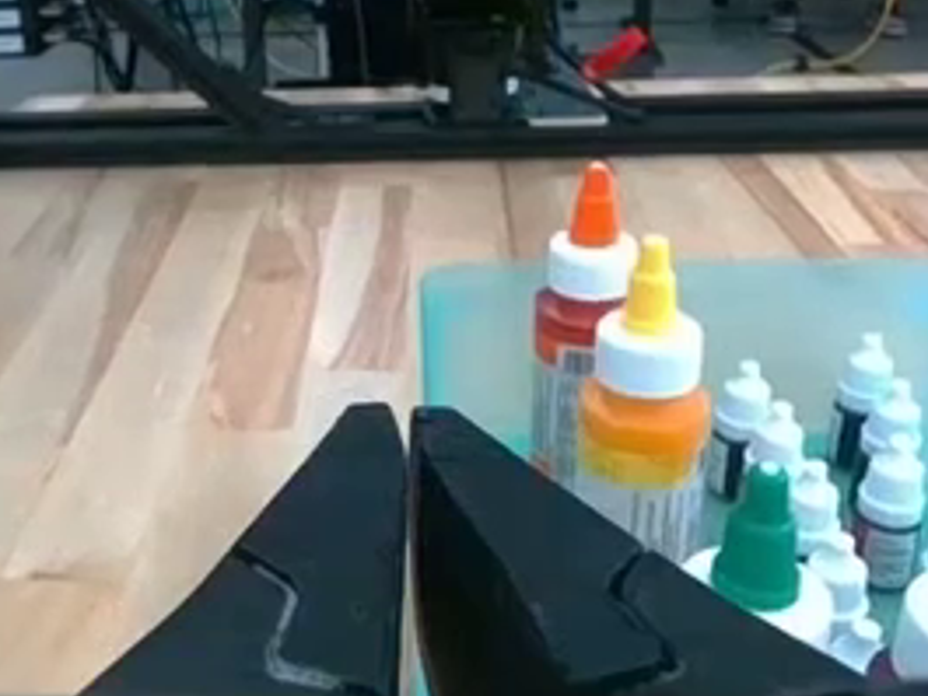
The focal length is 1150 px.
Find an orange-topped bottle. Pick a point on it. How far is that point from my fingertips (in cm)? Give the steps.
Where the fingertips would meet: pixel (423, 467), depth ≈ 10.9 cm
Orange-topped bottle: pixel (642, 389), depth ≈ 29.5 cm
Forward = object depth − fingertip depth = 29.5 − 10.9 = 18.6 cm
Right of the fingertips ≈ 7.5 cm
Down from the fingertips ≈ 1.2 cm
Total distance = √(forward² + right² + down²) = √(18.6² + 7.5² + 1.2²) = 20.1 cm
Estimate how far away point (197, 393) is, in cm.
48.0
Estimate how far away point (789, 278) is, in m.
0.409
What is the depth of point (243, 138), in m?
0.757
